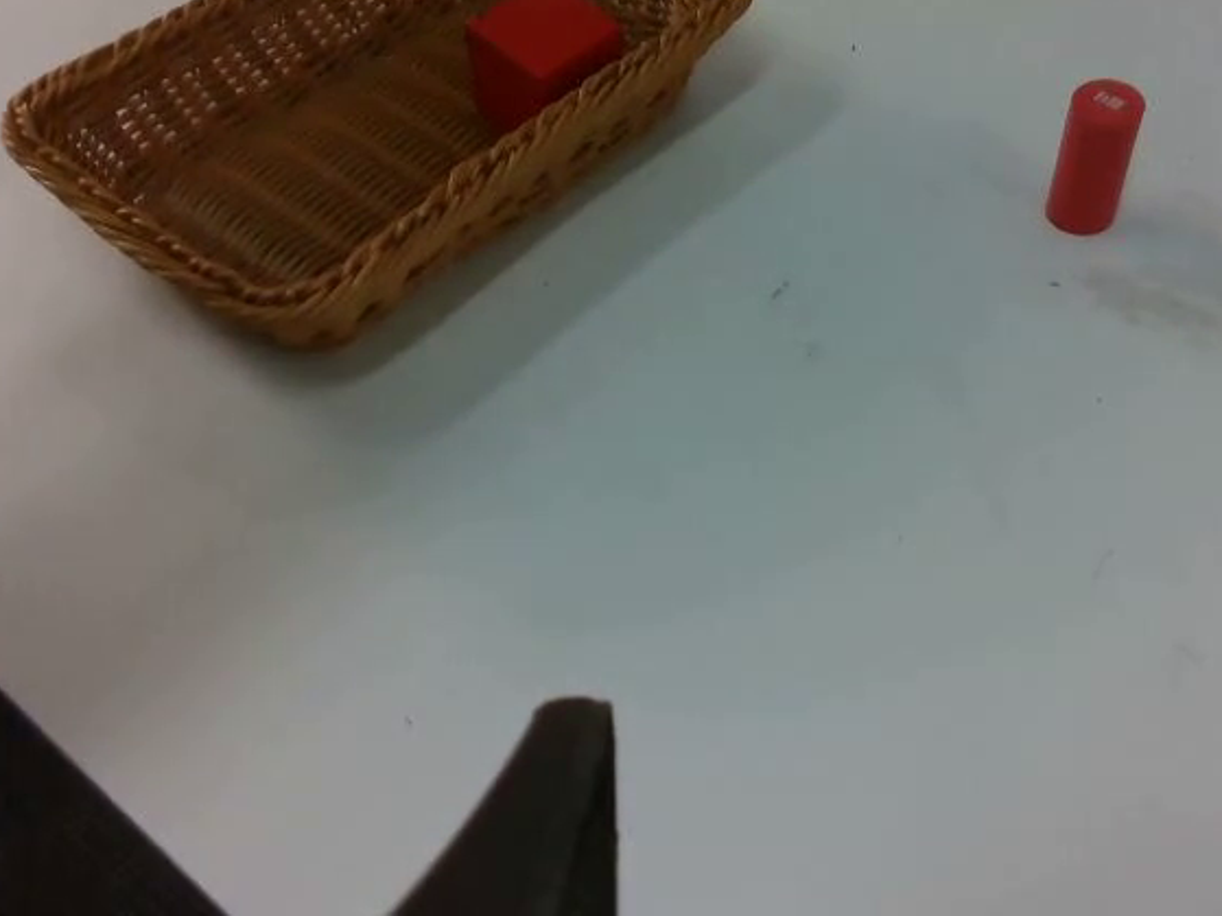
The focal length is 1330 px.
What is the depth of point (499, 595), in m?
0.466
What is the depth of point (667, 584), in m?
0.465
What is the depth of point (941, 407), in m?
0.514
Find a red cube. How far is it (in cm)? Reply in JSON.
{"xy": [543, 40], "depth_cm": 57.2}
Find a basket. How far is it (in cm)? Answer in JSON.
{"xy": [280, 145], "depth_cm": 61.6}
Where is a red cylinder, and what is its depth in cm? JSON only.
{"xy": [1105, 108], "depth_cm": 53.3}
